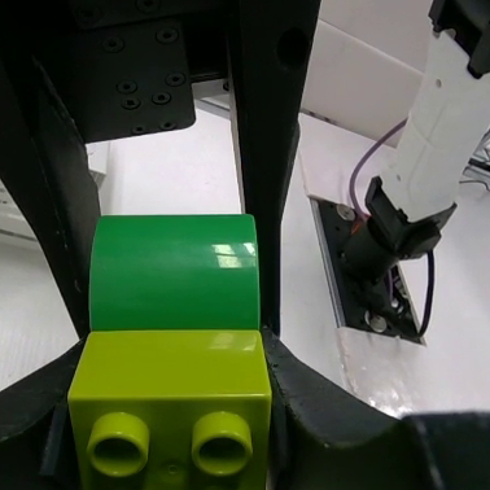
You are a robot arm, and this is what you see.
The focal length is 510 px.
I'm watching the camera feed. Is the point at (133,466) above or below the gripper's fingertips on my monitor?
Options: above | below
below
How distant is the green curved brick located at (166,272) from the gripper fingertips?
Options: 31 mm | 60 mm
60 mm
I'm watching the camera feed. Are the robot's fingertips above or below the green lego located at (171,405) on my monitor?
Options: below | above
above
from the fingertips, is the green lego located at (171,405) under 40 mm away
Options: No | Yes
No
